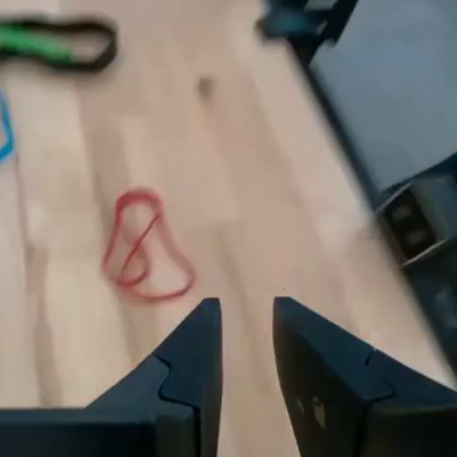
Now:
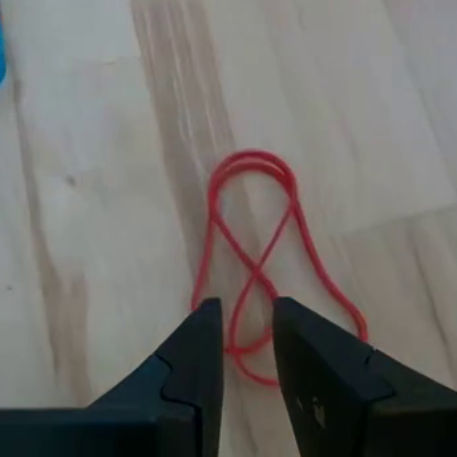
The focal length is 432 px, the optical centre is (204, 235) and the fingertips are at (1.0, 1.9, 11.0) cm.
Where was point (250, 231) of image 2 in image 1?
[136, 230]
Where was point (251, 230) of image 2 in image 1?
[136, 230]
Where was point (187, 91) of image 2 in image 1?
[106, 159]
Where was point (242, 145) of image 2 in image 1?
[135, 183]
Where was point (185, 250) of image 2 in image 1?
[101, 247]
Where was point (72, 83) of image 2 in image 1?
[46, 157]
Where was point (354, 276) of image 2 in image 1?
[191, 252]
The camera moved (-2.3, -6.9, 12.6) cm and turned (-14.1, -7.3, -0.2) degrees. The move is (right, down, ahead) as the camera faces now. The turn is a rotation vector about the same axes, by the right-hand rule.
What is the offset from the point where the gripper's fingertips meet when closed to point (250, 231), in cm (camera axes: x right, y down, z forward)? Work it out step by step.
Same point in image 1: (136, 230)
Lens distortion: small
Corrected for the turn = (136, 230) rotated by (14.1, 7.3, 0.2) degrees = (191, 122)
Parallax in y = 122 - 231 = -109 px
Pixels from centre = 122 - 235 = -113 px
Depth = (focal length · move down - pixels from centre · move ahead) / parallax = (432 · (-6.9) - (-113) · 12.6) / (-109) = (-2980.8 - (-1423.8)) / (-109) = -1557 / (-109) = 14.3 cm
Right of the camera = (x - centre x) · depth / focal length = (250 - 204) · 14.3 / 432 = 1.5 cm
Down from the camera = (y - centre y) · depth / focal length = (231 - 235) · 14.3 / 432 = -0.1 cm
Offset = (right, down, depth) - fingertips = (1.5, -0.1, 14.3) - (1.0, 1.9, 11.0) = (0.5, -2.0, 3.3) cm
Is that point where the fingertips would close? no
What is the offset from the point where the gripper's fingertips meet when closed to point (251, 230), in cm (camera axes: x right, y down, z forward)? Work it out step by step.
Same point in image 1: (136, 230)
Lens distortion: small
Corrected for the turn = (136, 230) rotated by (14.1, 7.3, 0.2) degrees = (191, 122)
Parallax in y = 122 - 230 = -108 px
Pixels from centre = 122 - 235 = -113 px
Depth = (focal length · move down - pixels from centre · move ahead) / parallax = (432 · (-6.9) - (-113) · 12.6) / (-108) = (-2980.8 - (-1423.8)) / (-108) = -1557 / (-108) = 14.4 cm
Right of the camera = (x - centre x) · depth / focal length = (251 - 204) · 14.4 / 432 = 1.6 cm
Down from the camera = (y - centre y) · depth / focal length = (230 - 235) · 14.4 / 432 = -0.2 cm
Offset = (right, down, depth) - fingertips = (1.6, -0.2, 14.4) - (1.0, 1.9, 11.0) = (0.6, -2.1, 3.4) cm
Is that point where the fingertips would close? no
